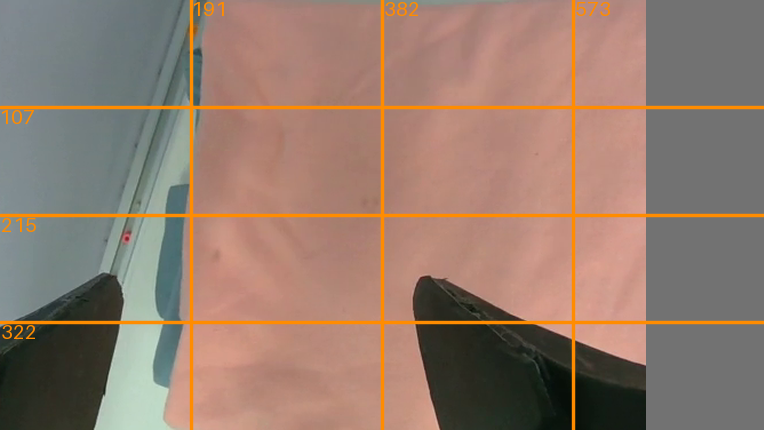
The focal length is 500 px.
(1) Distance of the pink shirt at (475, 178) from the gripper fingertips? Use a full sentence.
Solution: The gap between the jaw tips and the pink shirt at (475, 178) is about 137mm.
